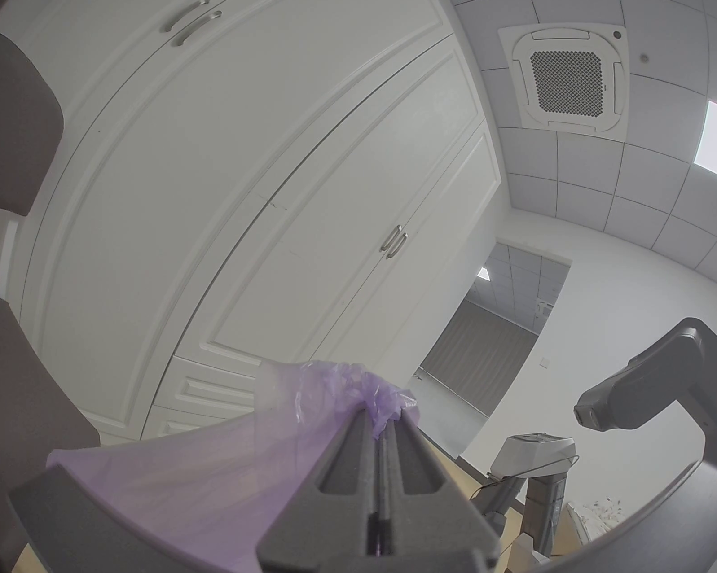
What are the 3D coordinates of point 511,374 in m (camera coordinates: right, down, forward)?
(3.631, 2.142, 4.668)

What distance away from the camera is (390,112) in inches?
22.11

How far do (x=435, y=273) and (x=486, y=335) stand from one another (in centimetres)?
556.2

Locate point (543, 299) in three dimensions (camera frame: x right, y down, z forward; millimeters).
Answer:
(3604, 268, 3717)

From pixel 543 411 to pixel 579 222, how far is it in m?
2.059

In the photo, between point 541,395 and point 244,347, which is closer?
point 244,347

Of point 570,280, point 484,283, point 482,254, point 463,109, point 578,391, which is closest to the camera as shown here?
point 463,109

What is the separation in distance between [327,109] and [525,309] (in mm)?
5711

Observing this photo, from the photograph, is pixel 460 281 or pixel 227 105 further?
pixel 460 281

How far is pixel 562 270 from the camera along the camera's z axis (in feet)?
8.878

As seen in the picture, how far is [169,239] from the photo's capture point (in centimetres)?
39.9

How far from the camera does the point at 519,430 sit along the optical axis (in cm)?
161.7

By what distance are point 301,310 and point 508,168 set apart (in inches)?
105.09

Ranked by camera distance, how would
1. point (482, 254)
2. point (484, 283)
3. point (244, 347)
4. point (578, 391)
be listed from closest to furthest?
point (244, 347) < point (578, 391) < point (482, 254) < point (484, 283)

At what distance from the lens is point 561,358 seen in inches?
64.49

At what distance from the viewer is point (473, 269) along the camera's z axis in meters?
2.500

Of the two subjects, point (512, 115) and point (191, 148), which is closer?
point (191, 148)

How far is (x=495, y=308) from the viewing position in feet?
18.619

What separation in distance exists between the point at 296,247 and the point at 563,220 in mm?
2995

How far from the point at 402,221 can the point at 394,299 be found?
30.8 centimetres

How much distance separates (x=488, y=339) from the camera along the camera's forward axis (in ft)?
17.836

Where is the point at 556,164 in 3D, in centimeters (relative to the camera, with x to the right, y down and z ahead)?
(185.3, -116.6, 157.5)

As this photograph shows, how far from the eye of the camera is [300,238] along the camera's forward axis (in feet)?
1.897
